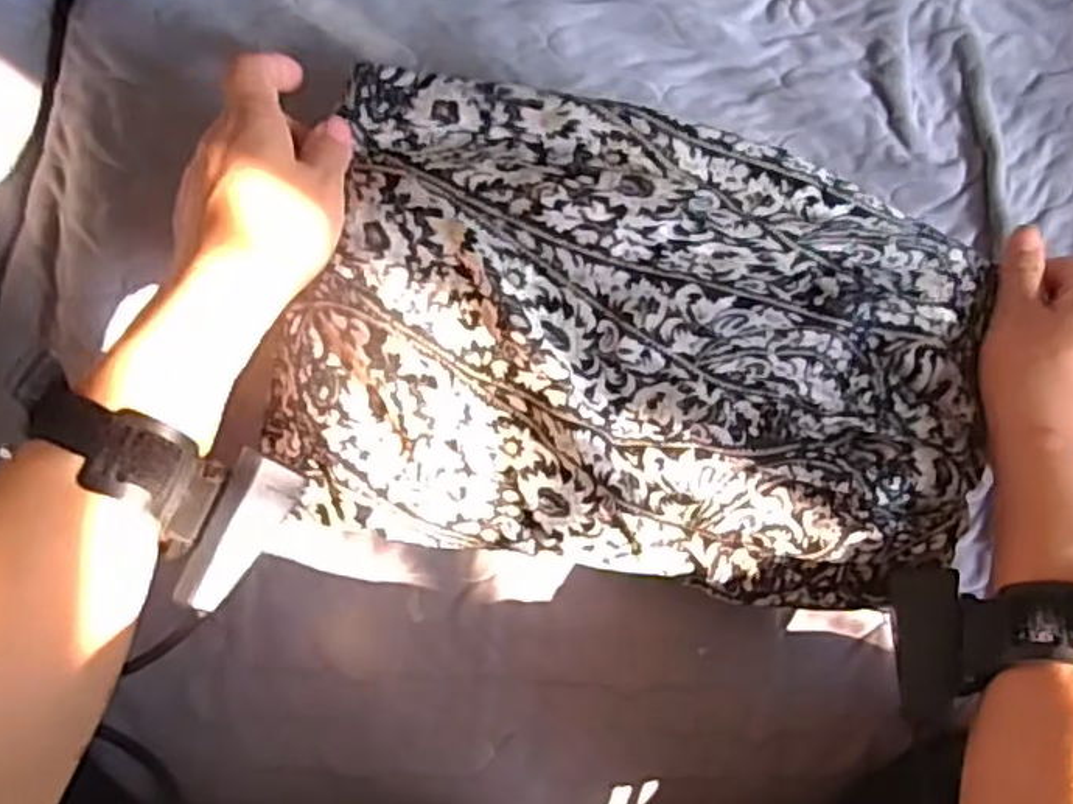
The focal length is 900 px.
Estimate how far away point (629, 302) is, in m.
0.419
